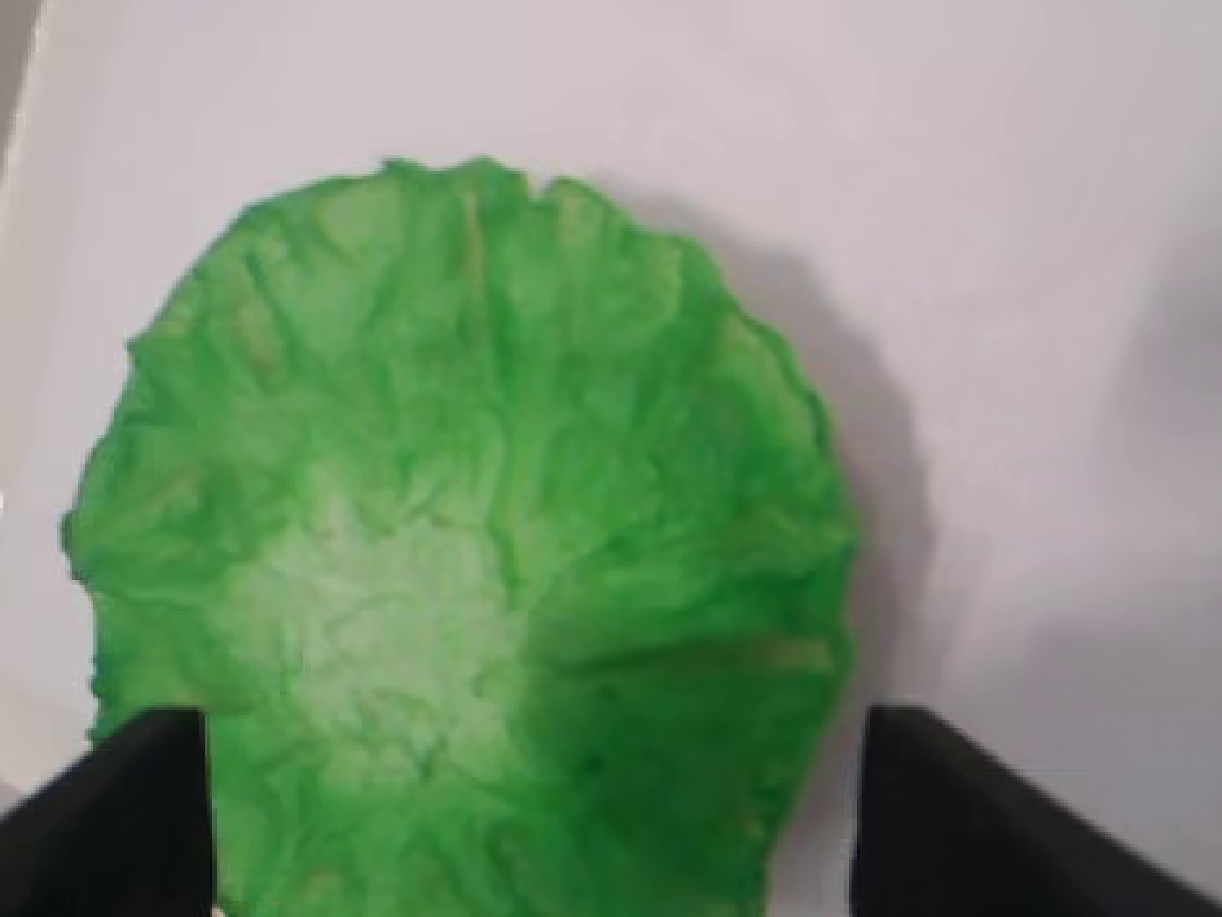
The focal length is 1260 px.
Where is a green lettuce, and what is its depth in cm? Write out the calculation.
Location: (462, 498)
Opposite edges: (92, 454), (830, 713)
Size in pixels = √((830 - 92)² + (713 - 454)²) = 782 px
Actual size ≈ 11.5 cm
Depth = focal length · actual size / size in pixels = 1260 · 11.5 / 782 = 18.5 cm
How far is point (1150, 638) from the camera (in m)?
0.16
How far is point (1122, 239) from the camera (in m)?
0.15
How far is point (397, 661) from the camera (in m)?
0.18
